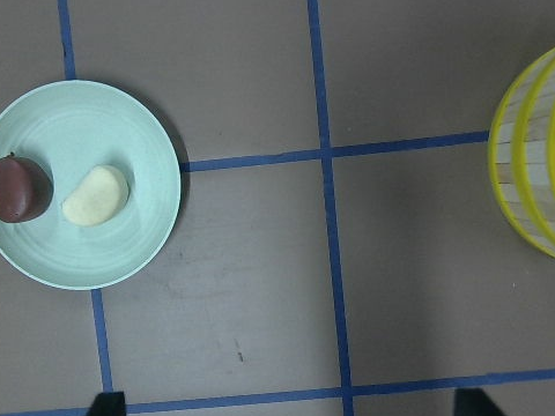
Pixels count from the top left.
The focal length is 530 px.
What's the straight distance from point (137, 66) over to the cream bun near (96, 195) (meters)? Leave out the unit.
0.136
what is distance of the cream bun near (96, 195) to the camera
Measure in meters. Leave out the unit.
0.486
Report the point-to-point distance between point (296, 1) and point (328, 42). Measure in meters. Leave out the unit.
0.050
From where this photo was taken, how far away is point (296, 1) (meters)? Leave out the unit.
0.518
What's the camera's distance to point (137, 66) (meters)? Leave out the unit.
0.521
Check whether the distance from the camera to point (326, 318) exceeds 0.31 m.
Yes
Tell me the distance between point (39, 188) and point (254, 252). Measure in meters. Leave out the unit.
0.217
